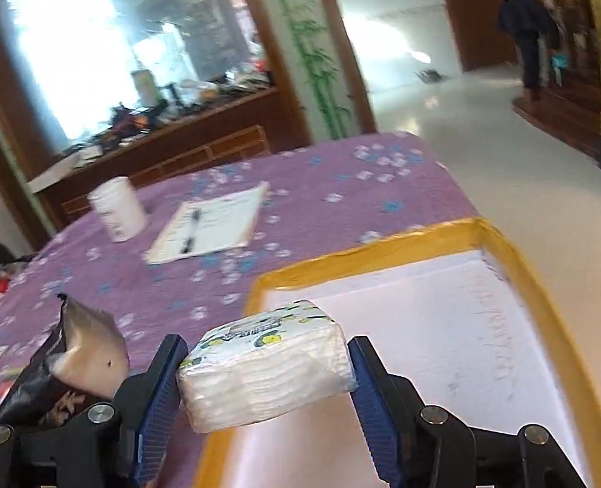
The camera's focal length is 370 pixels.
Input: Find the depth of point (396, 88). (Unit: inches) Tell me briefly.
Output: The camera sees point (396, 88) at a depth of 166.5 in.
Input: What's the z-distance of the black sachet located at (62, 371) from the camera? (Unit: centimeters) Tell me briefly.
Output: From the lens, the black sachet located at (62, 371) is about 13.4 cm away.
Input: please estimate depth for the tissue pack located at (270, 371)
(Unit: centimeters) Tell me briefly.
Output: The z-distance from the camera to the tissue pack located at (270, 371) is 10.1 cm.
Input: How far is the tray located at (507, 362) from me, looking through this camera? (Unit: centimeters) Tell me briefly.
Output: The tray located at (507, 362) appears at a camera distance of 22.2 cm.
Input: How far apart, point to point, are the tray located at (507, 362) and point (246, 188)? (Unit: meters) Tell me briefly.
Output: The distance of the tray located at (507, 362) from point (246, 188) is about 0.552 m.
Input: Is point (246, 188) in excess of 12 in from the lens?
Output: yes
